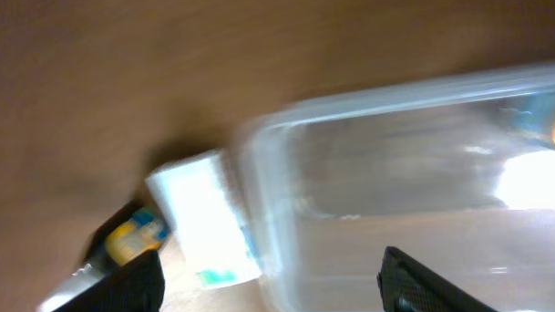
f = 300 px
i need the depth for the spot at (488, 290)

276mm

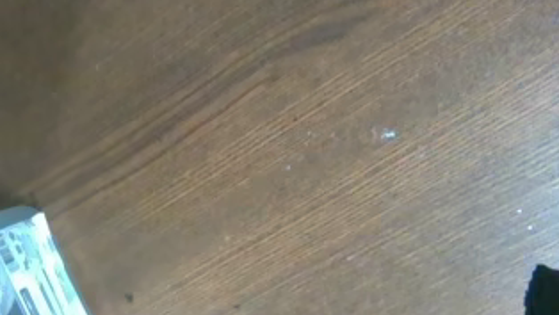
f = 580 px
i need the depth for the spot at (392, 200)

333mm

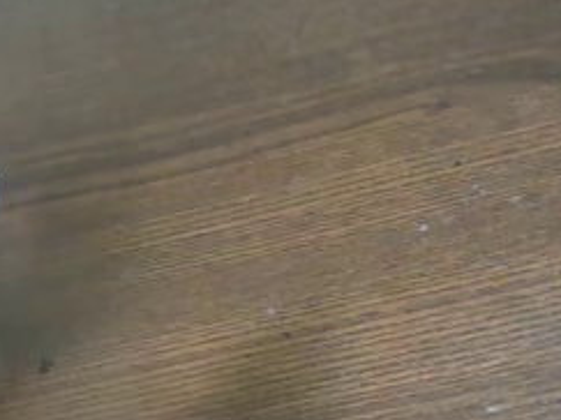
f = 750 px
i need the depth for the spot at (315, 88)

284mm

